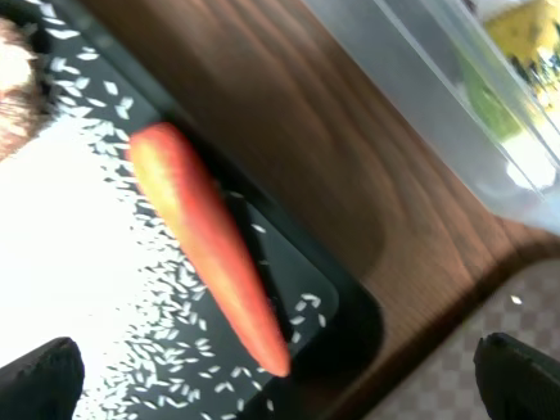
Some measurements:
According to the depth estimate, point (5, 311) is 20.1 centimetres from the camera.
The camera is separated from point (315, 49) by 21.0 centimetres.
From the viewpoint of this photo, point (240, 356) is 22.4 centimetres away.
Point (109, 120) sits 19.4 centimetres from the camera.
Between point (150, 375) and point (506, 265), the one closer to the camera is point (150, 375).
